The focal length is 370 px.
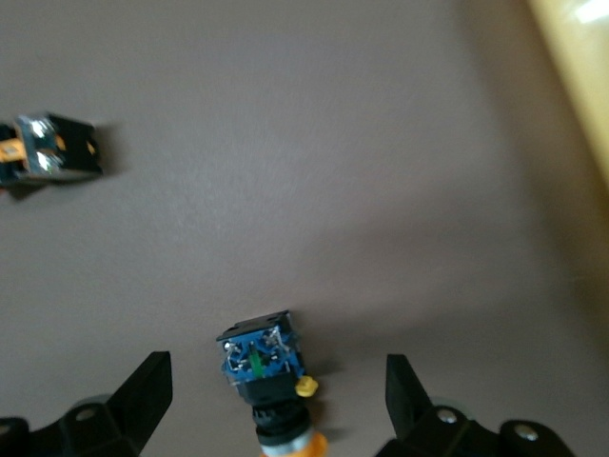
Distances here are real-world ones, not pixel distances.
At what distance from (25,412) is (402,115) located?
0.986 feet

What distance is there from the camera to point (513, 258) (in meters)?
0.185

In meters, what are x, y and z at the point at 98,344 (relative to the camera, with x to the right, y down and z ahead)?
(-0.131, 0.072, 0.229)

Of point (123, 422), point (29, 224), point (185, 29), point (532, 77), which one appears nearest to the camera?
point (123, 422)

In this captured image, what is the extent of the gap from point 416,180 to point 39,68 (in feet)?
0.760

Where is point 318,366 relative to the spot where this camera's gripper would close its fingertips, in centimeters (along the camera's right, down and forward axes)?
(1.7, 1.7, 4.3)

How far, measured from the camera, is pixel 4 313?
0.238 metres

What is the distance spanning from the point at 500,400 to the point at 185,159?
216mm

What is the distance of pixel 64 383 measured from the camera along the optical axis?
235 millimetres

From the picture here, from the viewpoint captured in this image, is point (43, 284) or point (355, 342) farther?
point (43, 284)

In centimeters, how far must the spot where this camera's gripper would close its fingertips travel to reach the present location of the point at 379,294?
6.5

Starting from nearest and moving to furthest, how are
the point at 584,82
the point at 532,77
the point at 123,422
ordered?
the point at 123,422, the point at 584,82, the point at 532,77

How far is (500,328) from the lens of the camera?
0.189m

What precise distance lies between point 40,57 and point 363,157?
202mm

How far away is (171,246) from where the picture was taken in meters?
0.215

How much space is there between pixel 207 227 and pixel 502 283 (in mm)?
161

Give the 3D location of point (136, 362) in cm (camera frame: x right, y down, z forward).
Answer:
(-10.5, 8.2, 22.6)

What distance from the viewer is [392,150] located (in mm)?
190

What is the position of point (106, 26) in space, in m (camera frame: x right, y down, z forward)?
(-0.116, -0.118, 0.211)

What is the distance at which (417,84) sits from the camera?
0.185 metres

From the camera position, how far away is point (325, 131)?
0.641ft

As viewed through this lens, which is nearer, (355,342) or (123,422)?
(123,422)

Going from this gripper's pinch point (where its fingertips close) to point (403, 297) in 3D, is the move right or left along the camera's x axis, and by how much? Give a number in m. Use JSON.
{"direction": "right", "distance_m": 0.062}

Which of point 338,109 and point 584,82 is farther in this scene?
point 338,109

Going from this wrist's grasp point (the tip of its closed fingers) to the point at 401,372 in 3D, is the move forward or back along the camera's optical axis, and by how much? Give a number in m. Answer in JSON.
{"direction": "back", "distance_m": 0.031}

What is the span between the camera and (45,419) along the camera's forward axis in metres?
0.240

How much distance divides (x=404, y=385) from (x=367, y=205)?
9.7 centimetres
